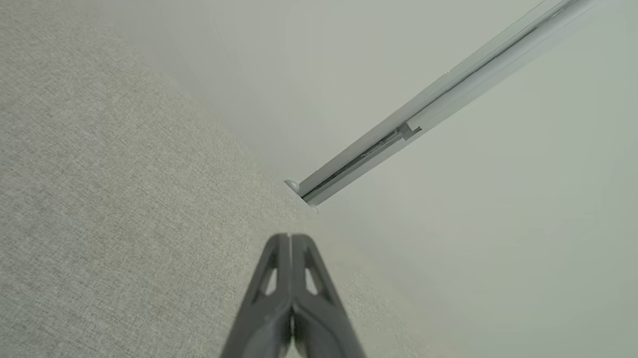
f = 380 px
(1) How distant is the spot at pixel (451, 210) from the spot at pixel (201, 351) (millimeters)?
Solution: That's roughly 706 millimeters.
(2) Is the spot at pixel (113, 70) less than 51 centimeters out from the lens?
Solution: Yep
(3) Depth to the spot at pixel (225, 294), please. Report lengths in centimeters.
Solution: The spot at pixel (225, 294) sits about 24.6 centimeters away.
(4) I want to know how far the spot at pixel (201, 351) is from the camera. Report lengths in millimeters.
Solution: 204 millimeters, roughly.
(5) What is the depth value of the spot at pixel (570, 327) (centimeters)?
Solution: It's 96.9 centimeters away.
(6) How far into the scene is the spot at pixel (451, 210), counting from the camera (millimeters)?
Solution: 816 millimeters or so.
